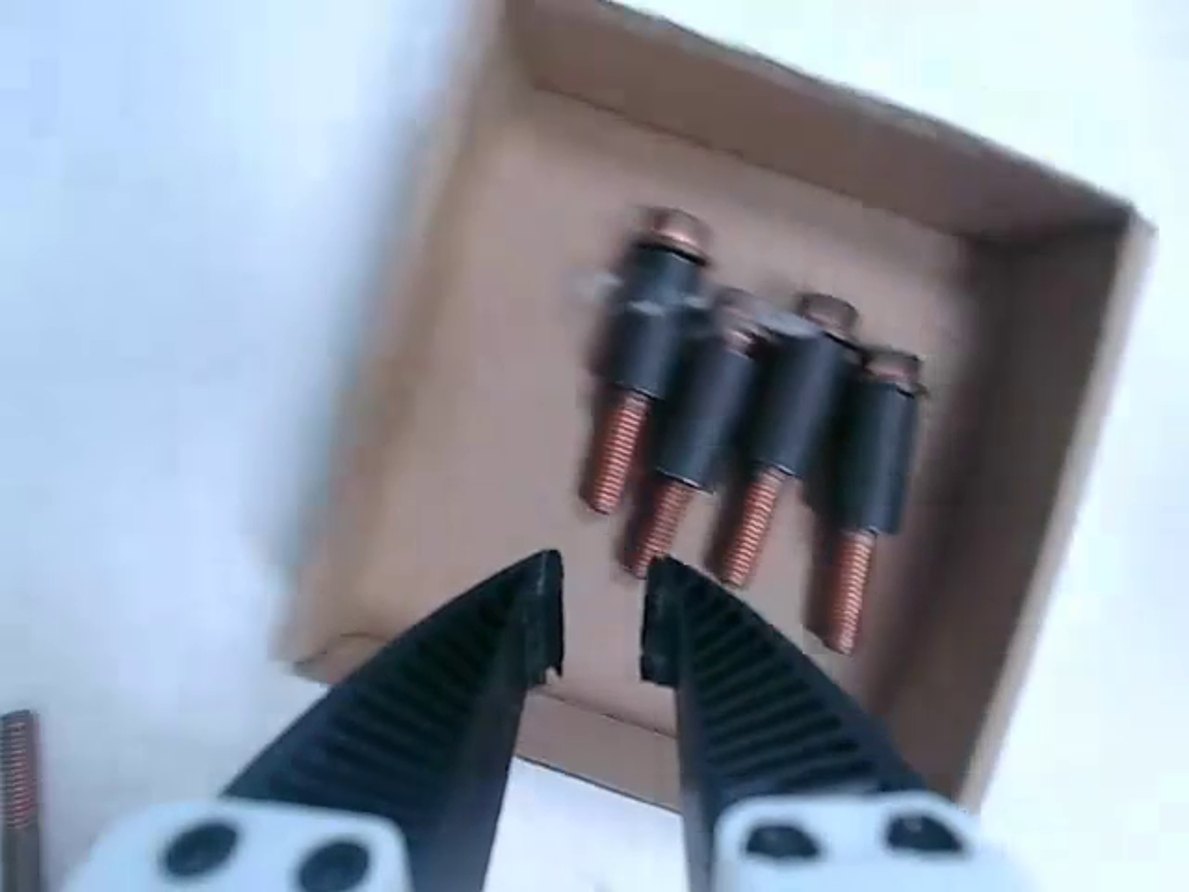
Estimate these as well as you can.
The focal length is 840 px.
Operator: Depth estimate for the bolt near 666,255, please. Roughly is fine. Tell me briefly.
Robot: From the lens, the bolt near 666,255 is about 20 centimetres away.
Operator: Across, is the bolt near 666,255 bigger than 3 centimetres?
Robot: no
